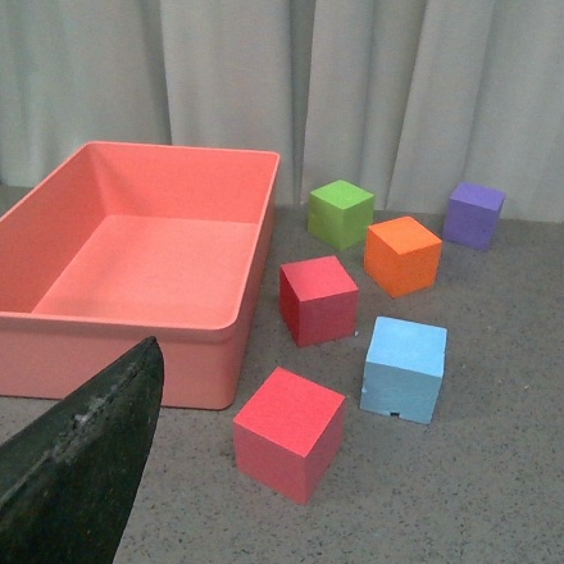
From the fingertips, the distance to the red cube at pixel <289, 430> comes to 268 mm.
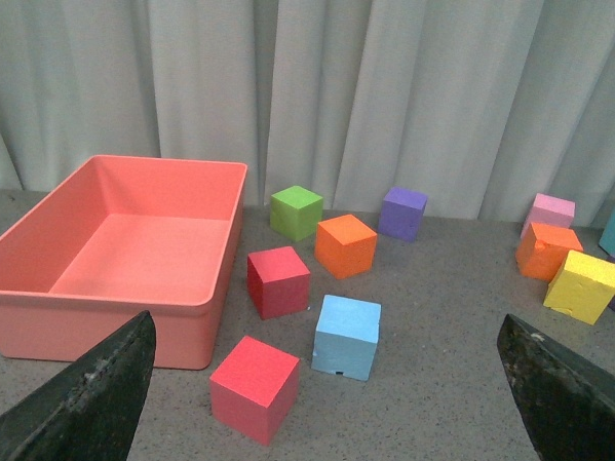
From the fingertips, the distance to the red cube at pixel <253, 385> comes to 269 mm.
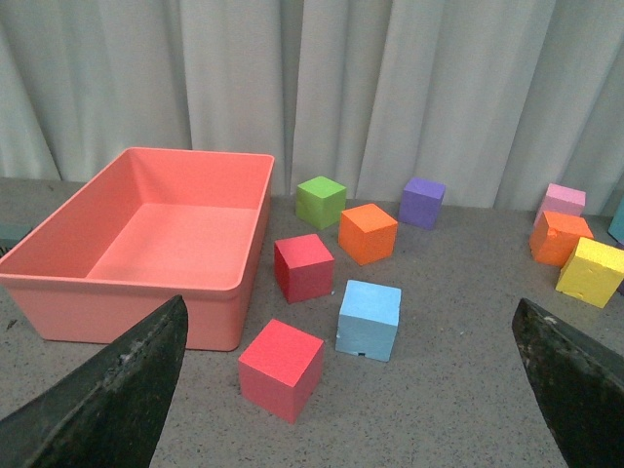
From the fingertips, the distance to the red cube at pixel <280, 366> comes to 268 mm.
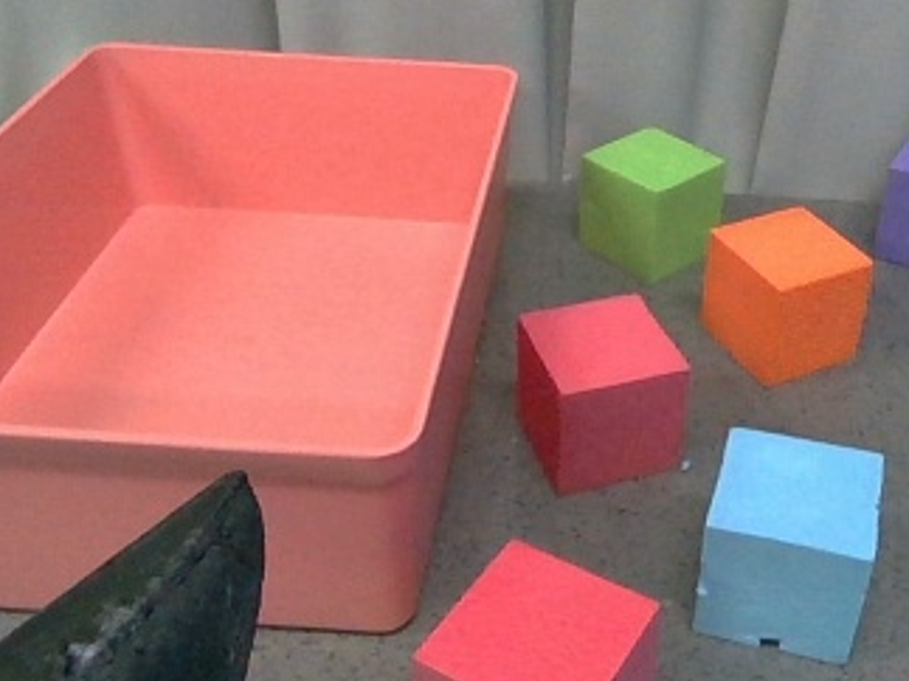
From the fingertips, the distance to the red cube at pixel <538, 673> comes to 268 mm.
